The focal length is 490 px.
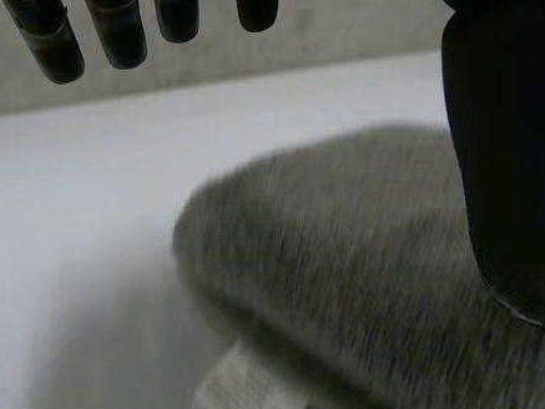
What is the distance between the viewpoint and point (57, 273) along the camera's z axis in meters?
0.265

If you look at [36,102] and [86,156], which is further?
[36,102]

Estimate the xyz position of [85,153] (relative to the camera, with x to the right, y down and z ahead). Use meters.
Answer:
(-0.170, -0.046, 0.446)

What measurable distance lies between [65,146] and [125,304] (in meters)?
0.285

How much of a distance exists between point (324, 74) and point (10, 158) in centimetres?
42.1

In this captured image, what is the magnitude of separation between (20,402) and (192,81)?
552mm

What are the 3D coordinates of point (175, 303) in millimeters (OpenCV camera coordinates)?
(-48, 49, 240)

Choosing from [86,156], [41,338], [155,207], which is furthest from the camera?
[86,156]

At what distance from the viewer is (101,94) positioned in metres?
0.643

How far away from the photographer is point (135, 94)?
658 millimetres

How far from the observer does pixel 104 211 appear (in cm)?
33.1

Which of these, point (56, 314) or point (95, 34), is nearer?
point (56, 314)

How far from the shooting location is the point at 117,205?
1.115ft

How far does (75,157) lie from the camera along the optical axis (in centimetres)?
44.1

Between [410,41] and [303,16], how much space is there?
19.5 centimetres

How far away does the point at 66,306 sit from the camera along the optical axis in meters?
0.238

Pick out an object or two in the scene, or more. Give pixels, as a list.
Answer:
- towel (374,247)
- white label (251,402)

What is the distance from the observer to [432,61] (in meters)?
0.734
